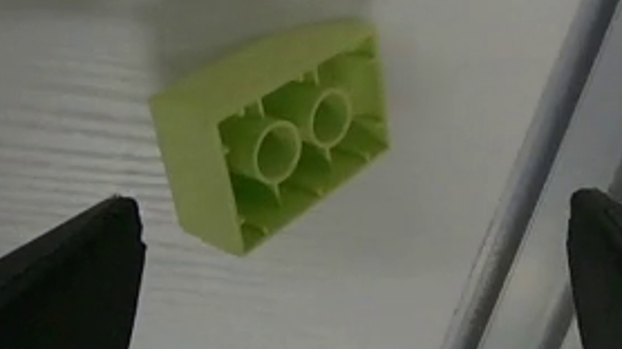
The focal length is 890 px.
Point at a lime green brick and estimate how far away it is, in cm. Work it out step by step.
Pixel: (278, 121)
Edges: (170, 187), (382, 81)
Size in the image = sqrt((382 - 170)^2 + (187 - 81)^2) = 237 px
True size: about 5.2 cm
Distance = focal length * true size / size in the image = 890 * 5.2 / 237 = 19.5 cm
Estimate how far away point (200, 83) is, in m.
0.187
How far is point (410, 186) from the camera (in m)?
0.222
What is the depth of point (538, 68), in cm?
21.9
